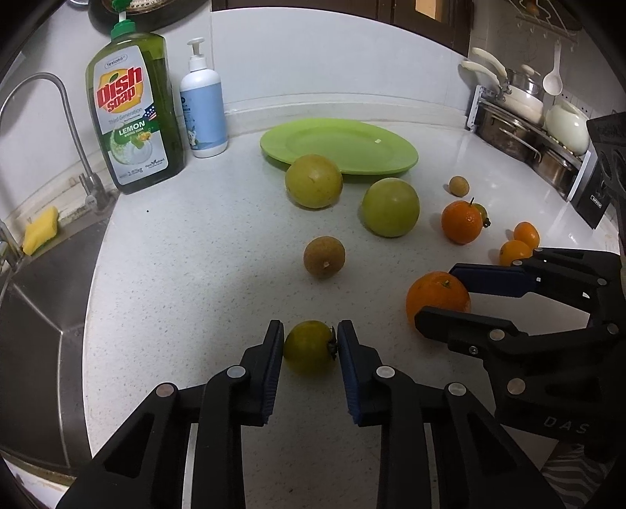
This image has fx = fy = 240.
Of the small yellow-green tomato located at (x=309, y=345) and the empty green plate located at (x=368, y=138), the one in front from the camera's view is the small yellow-green tomato.
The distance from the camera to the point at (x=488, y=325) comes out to 8.1 cm.
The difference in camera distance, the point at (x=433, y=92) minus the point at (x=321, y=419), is 34.5 cm.
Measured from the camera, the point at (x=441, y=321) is 10.4 cm away.
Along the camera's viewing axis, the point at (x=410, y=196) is 17.3 cm out.
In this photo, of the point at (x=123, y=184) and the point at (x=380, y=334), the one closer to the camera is the point at (x=380, y=334).
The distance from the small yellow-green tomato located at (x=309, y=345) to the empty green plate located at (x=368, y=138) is 35.2 cm.
